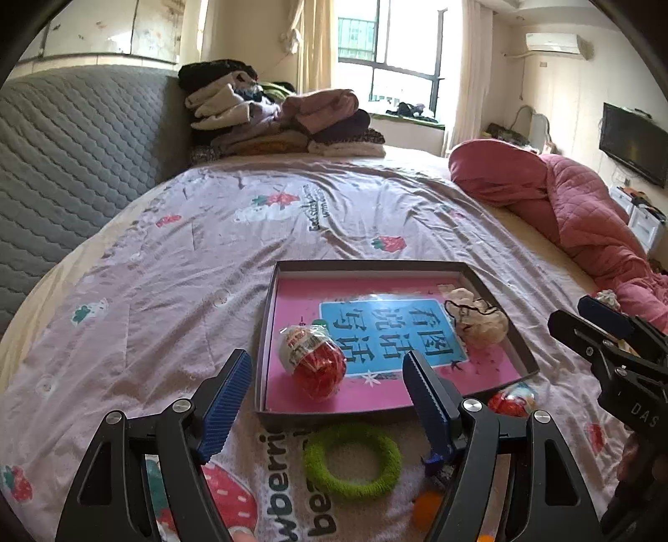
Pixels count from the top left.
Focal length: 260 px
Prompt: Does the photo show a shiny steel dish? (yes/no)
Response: no

Prompt: Would you say pixel x=456, y=395 is behind pixel x=337, y=486, depth-wise, from the camera's view? (yes/no)
Response: no

Prompt: Is a shallow pink-bottomed box in the frame? (yes/no)
Response: yes

Prompt: In this image, is the red wrapped egg toy seen at x=313, y=360 over 49 cm away from the camera? (yes/no)
It may not be in the frame, in which case answer 'skip'.
Response: no

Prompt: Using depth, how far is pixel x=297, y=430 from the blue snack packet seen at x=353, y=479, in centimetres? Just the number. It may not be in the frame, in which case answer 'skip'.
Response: skip

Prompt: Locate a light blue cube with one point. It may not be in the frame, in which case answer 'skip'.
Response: skip

Prompt: is pixel x=122, y=182 further away than 30 cm from cam
(yes/no)
Response: yes

